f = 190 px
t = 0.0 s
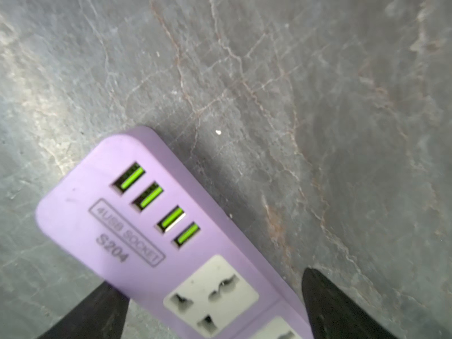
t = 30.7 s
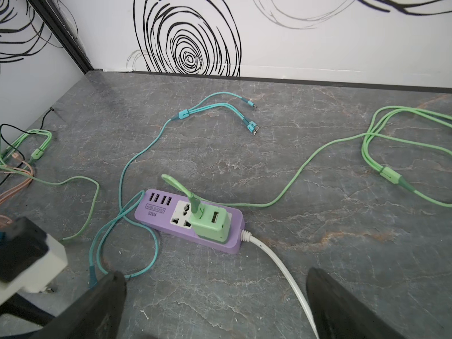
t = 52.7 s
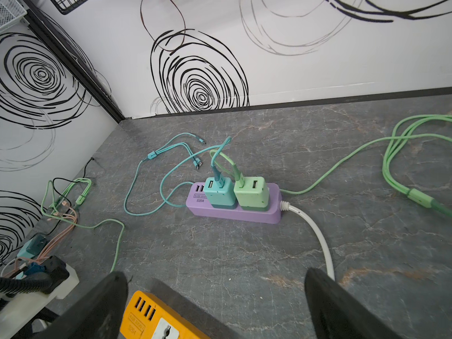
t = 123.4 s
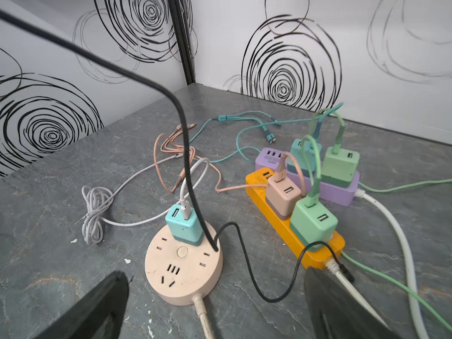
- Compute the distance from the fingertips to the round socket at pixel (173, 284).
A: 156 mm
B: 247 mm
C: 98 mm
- A
